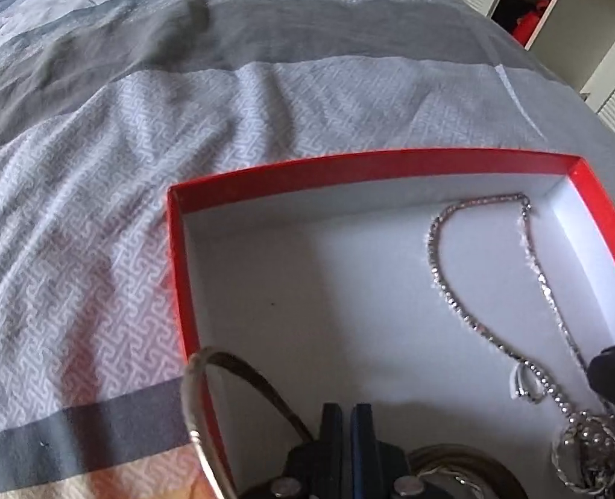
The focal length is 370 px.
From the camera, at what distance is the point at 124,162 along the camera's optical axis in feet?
0.542

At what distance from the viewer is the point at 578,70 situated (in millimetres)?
1069

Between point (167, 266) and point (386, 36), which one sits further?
point (386, 36)

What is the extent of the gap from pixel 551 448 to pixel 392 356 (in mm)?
86

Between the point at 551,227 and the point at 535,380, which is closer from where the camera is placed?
the point at 535,380

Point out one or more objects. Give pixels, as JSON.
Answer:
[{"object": "thin silver bangle", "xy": [205, 454]}, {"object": "silver chain necklace", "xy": [480, 328]}]

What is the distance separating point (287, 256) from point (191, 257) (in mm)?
39

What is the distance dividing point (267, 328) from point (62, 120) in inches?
7.22

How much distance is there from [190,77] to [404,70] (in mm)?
145

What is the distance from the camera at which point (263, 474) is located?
0.107 meters

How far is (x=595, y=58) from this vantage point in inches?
40.16

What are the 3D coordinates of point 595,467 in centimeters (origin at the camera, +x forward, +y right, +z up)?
(10.7, 12.9, -9.3)

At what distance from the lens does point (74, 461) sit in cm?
9.5

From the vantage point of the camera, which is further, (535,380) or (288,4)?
(288,4)

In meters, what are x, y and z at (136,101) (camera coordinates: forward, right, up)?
(0.185, -0.098, 0.088)

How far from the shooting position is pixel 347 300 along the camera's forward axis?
142 mm

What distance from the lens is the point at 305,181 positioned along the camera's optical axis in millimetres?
136

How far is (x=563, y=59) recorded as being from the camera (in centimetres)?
102.2
